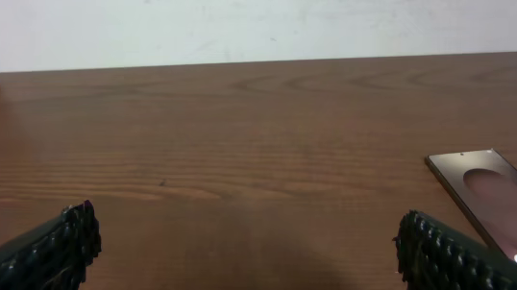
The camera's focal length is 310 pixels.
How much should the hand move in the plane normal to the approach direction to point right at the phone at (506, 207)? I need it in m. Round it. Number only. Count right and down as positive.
[0.23, 0.12]
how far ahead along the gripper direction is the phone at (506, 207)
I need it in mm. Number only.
145
